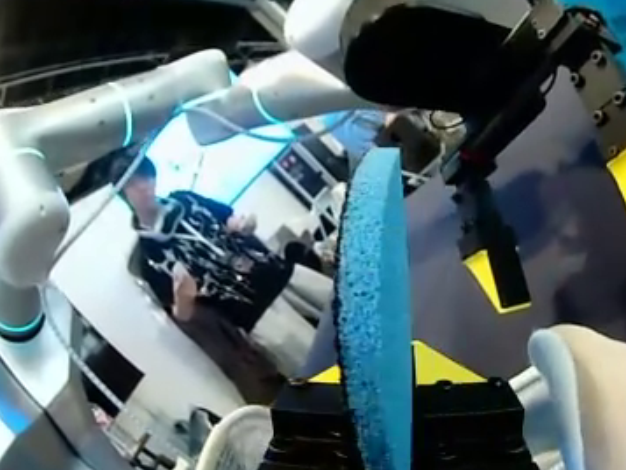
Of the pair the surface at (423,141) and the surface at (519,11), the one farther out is the surface at (423,141).
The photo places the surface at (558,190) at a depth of 319 millimeters.
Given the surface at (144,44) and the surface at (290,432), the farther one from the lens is the surface at (144,44).
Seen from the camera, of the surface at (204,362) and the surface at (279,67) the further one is the surface at (204,362).
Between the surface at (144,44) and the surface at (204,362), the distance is 4638 millimeters.
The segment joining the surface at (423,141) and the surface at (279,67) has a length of 2218 millimeters.
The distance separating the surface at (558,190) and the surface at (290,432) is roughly 364 millimeters.
